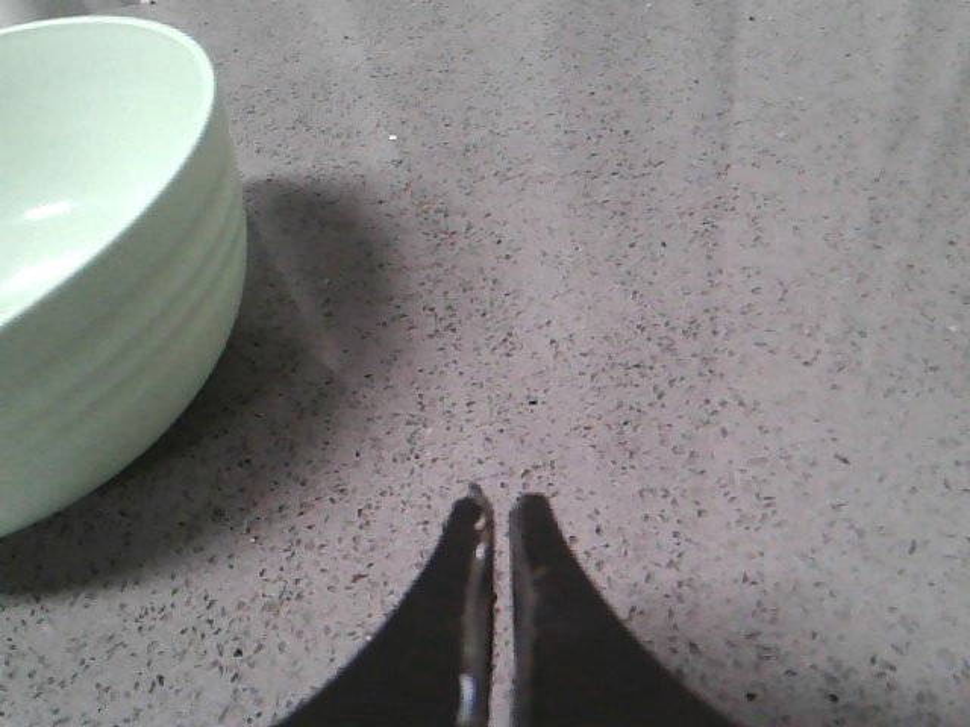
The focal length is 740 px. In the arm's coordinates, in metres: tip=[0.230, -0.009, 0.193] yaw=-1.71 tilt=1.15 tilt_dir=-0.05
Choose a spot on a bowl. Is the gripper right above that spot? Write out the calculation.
Bowl: at (118, 87)
Where the gripper would land: (564, 721)
Gap right in the picture ≈ -0.131 m
Gap up in the picture ≈ 0.199 m
Picture right, in the arm's axes = (cos(yaw), sin(yaw)) = (cos(-1.71), sin(-1.71)) = (-0.139, -0.990)
Picture up, in the arm's axes = (-sin(yaw), cos(yaw)) = (0.990, -0.139)
Move = gap right × picture right + gap up × picture up = -0.131 × (-0.139, -0.990) + 0.199 × (0.990, -0.139) = (0.215, 0.102) m
Goal = tip + move = (0.230, -0.009) + (0.215, 0.102) = (0.445, 0.093) m
Length of the move = √(0.215² + 0.102²) = 0.238 m
Lined up (within 0.02 m)? 0.238 ≥ 0.02, so no
